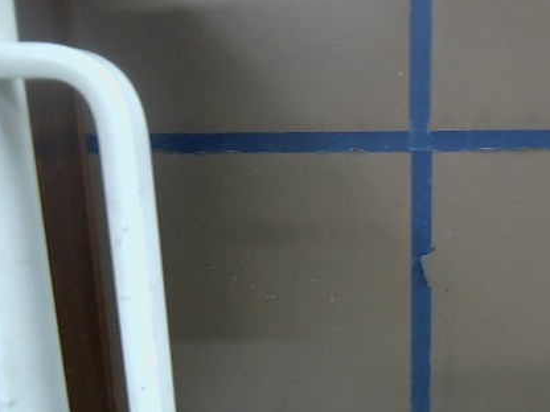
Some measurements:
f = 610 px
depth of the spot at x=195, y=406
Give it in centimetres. 31.9
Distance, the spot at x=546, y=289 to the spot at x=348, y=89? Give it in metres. 0.135
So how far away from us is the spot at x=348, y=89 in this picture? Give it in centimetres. 28.3
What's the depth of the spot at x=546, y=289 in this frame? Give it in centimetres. 28.3
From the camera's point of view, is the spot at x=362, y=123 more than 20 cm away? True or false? True
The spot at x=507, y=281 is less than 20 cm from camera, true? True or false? False
